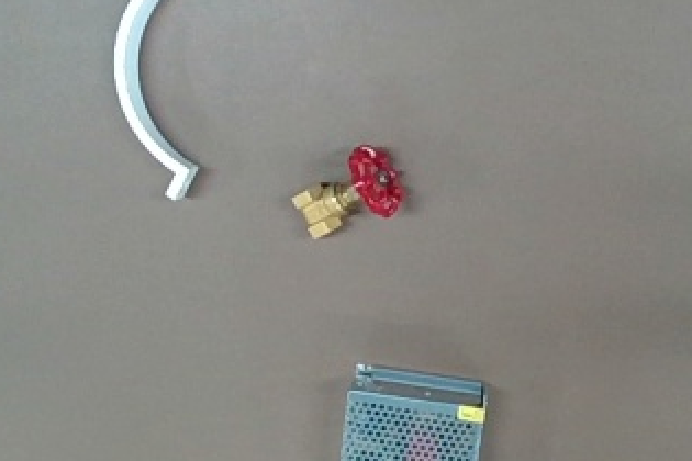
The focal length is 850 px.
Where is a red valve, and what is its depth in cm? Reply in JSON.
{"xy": [372, 165], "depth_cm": 57.5}
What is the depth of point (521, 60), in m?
0.590
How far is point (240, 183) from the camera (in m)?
0.619
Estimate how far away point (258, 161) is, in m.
0.615
